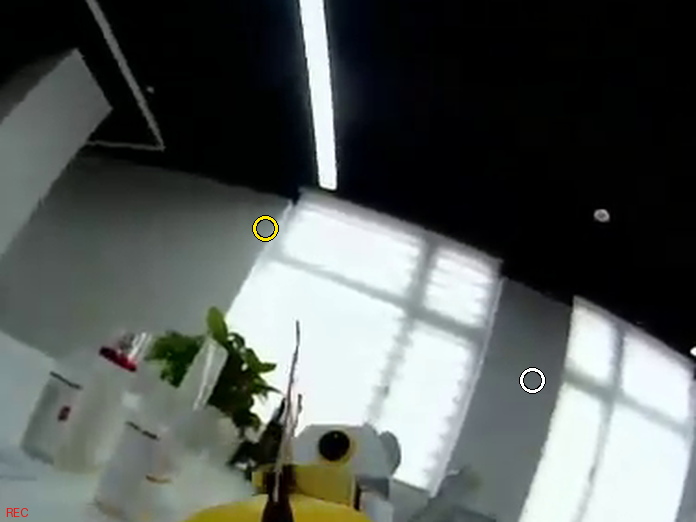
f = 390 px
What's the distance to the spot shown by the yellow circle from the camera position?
I'd say 9.2 ft.

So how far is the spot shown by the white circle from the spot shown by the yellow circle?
Looks like 7.1 ft.

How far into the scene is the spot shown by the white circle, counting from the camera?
Depth: 7.7 ft.

